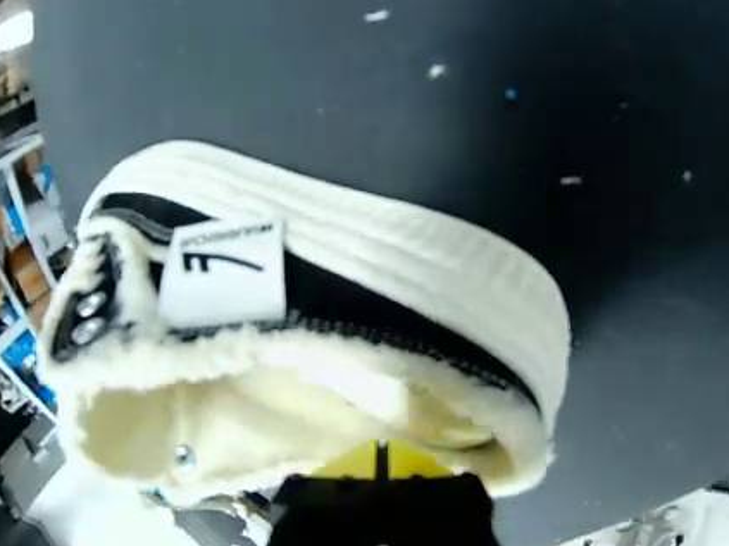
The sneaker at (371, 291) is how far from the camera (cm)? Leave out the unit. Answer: 8.5
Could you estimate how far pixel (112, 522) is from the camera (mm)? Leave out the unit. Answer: 2328
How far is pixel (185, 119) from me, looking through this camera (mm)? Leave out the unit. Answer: 139
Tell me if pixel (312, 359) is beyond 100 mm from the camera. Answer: No.
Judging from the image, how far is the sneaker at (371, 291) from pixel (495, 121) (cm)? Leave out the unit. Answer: 5.3
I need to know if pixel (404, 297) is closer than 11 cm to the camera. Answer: Yes.
